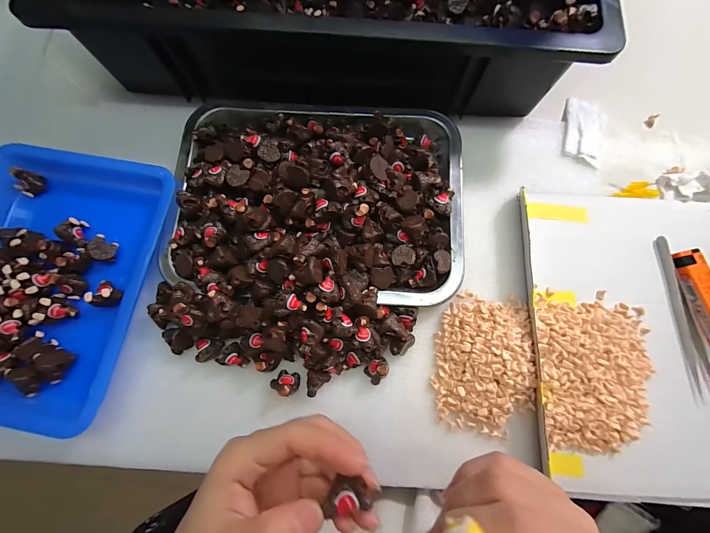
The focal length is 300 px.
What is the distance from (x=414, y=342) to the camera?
0.817 feet

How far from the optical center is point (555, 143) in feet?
0.962

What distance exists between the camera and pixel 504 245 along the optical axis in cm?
27.2

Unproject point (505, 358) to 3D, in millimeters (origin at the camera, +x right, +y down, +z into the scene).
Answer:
(114, 70, 227)

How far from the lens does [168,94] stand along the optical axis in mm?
342

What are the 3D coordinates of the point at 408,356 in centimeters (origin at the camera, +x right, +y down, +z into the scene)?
(4.5, 7.6, 25.1)

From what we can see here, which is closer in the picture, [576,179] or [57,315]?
[57,315]

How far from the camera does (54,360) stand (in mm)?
234

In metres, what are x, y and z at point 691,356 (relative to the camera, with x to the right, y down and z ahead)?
(0.274, 0.073, 0.243)

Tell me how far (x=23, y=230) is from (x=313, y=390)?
28.0 cm

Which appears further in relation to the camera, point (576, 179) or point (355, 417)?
point (576, 179)

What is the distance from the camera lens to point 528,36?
24.0cm

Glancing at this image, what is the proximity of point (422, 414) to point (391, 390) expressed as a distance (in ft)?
0.098

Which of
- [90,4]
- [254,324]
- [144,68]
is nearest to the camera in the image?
[254,324]

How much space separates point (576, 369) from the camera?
0.751 feet

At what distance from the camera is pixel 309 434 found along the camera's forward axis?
0.154 meters

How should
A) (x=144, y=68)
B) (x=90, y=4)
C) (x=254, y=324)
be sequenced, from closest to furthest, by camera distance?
1. (x=254, y=324)
2. (x=90, y=4)
3. (x=144, y=68)

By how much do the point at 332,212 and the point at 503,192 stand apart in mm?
173

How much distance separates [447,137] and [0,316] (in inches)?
15.56

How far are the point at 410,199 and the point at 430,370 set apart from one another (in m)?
0.143

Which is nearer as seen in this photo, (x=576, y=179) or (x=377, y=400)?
(x=377, y=400)

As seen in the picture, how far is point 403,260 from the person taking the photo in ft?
0.787

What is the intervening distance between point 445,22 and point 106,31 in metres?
0.308
